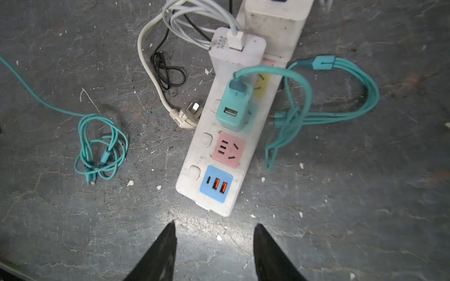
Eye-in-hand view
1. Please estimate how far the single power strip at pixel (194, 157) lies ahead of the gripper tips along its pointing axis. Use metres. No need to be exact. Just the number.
0.11
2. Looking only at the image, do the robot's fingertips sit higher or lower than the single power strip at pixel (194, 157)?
lower
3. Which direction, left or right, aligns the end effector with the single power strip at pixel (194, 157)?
left
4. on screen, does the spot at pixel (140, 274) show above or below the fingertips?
below
